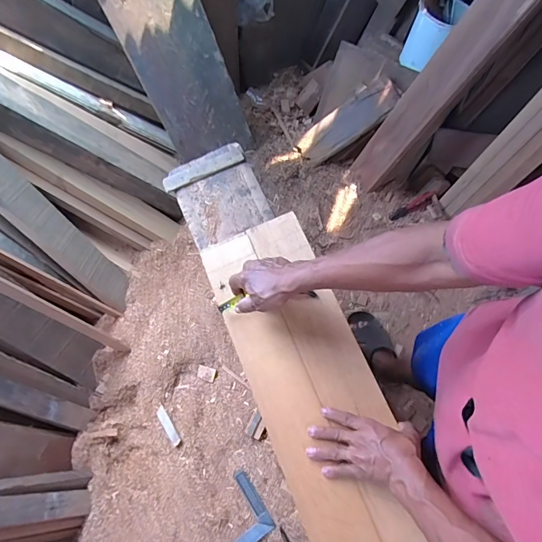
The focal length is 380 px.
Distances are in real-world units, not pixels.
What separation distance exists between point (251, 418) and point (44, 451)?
0.477 meters

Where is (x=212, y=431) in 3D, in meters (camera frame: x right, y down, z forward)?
(-0.144, 0.393, 0.939)

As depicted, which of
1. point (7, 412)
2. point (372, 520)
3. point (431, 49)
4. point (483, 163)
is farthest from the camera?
point (431, 49)

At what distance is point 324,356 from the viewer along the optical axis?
693 mm

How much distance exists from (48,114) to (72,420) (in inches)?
31.48

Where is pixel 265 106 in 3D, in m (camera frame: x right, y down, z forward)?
(-0.024, -0.707, 1.655)

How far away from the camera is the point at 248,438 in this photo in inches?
35.25

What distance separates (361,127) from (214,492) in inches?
49.44

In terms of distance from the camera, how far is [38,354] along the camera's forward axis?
0.922m

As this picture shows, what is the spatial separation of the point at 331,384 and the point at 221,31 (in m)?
1.563

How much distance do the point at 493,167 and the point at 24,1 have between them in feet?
4.615

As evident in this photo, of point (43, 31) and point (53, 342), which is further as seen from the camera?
point (43, 31)

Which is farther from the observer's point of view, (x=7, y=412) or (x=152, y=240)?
(x=152, y=240)

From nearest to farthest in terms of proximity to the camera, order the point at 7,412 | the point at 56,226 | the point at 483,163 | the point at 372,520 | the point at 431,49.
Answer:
the point at 372,520, the point at 7,412, the point at 56,226, the point at 483,163, the point at 431,49

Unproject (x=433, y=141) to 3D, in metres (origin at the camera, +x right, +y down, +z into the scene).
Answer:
(0.568, -0.452, 1.345)

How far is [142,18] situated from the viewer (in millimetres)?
1156

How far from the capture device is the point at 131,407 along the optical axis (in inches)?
40.59

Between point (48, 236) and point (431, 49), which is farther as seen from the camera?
point (431, 49)

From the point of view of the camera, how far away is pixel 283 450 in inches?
26.16

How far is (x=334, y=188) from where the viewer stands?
58.93 inches

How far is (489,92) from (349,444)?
111.2 cm

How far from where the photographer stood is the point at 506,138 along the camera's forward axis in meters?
1.063

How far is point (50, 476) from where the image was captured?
2.820 feet
